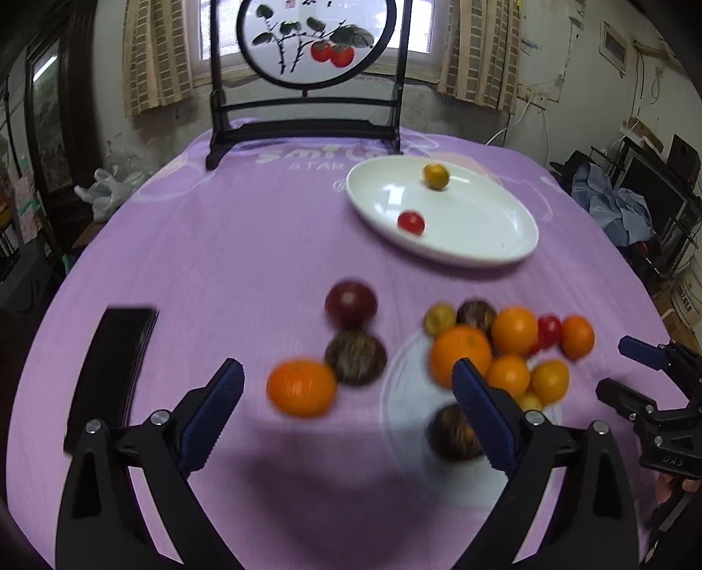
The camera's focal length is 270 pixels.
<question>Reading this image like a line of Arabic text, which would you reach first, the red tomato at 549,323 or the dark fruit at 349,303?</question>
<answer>The red tomato.</answer>
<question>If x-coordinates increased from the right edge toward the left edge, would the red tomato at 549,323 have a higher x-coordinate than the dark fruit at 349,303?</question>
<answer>No.</answer>
